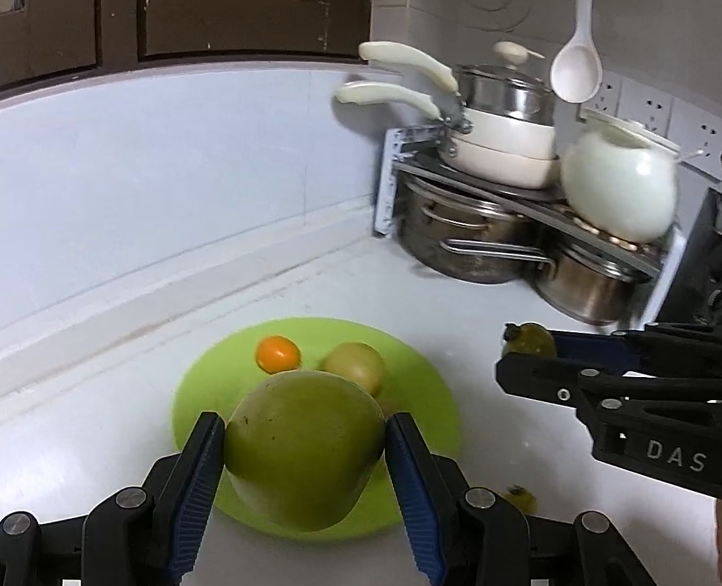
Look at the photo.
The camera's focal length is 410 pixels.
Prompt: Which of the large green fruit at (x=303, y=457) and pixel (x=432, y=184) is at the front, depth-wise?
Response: the large green fruit at (x=303, y=457)

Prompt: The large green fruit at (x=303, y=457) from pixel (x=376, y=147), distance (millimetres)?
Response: 532 millimeters

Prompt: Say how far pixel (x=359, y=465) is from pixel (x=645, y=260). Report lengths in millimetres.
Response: 433 millimeters

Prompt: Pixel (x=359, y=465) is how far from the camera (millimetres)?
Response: 101 millimeters

